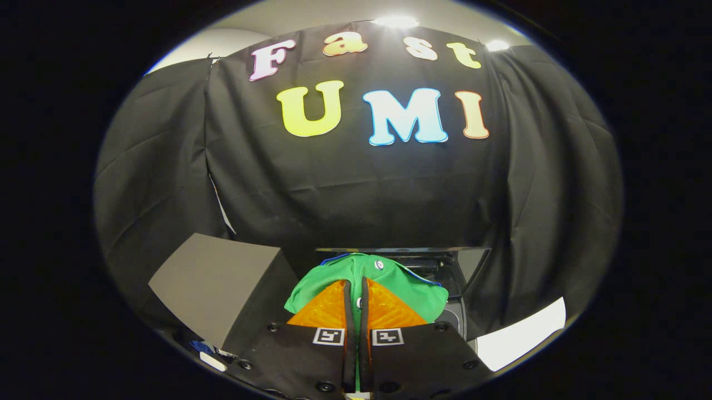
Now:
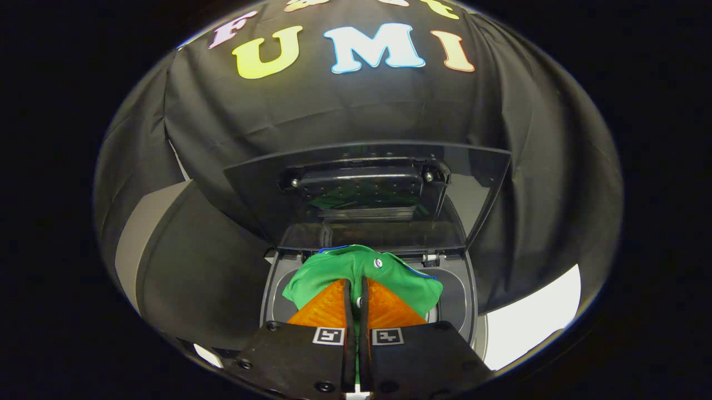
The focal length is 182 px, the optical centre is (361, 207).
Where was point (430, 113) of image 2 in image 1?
[447, 184]
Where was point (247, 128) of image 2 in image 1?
[291, 185]
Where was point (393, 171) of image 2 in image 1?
[425, 262]
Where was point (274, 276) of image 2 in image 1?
hidden
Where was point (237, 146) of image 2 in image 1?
[278, 198]
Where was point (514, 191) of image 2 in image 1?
[512, 247]
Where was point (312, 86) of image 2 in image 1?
[352, 156]
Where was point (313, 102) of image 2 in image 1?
[351, 172]
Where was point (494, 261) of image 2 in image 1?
[494, 305]
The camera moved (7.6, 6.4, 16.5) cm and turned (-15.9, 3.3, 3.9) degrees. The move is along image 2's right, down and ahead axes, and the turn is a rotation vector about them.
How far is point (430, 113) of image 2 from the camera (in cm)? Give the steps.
In image 1: (447, 184)
Lens distortion: too large to triangulate
Depth ≈ 61.0 cm
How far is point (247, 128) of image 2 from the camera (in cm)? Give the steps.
In image 1: (291, 185)
Lens distortion: too large to triangulate
Depth ≈ 60.9 cm
